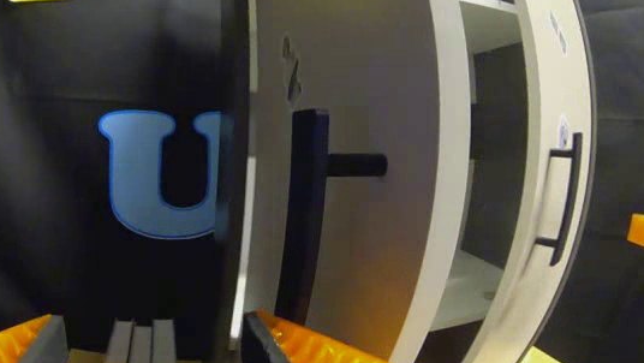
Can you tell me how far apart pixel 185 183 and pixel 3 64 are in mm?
506

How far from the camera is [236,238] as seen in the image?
0.355 m

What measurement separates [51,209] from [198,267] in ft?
1.141

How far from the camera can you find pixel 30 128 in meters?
0.606

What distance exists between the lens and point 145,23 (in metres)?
0.715

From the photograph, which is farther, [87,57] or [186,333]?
[186,333]

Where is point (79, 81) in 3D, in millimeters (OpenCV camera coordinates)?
(-491, -238, 653)

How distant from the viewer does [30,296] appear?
62.3 cm

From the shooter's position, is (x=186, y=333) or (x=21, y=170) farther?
(x=186, y=333)

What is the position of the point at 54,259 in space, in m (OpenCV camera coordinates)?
(-0.536, 0.206, 0.649)

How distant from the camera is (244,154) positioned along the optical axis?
0.352m

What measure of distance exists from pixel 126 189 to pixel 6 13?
0.546 meters

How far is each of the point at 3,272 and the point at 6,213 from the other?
15.6 cm

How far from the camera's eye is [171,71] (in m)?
0.741

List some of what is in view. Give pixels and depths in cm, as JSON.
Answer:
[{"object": "cabinet", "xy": [470, 27], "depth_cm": 56.3}]

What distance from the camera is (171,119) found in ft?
2.434

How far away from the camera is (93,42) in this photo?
0.662 meters
